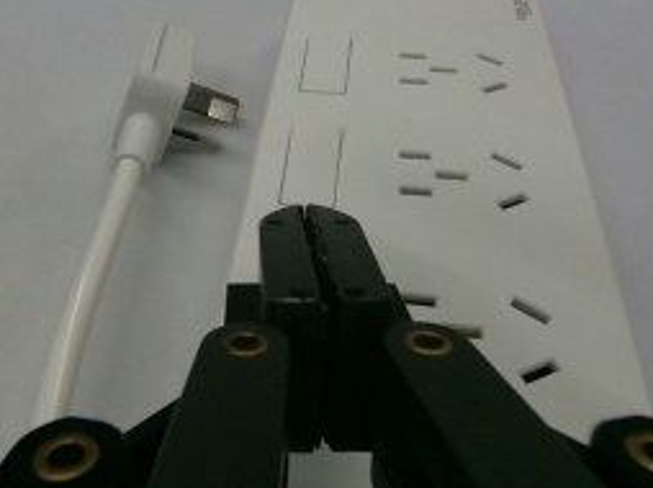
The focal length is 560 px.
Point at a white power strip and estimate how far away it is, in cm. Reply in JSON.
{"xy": [417, 134], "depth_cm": 15.1}
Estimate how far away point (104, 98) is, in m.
0.206
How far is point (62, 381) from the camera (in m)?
0.116
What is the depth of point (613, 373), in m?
0.108
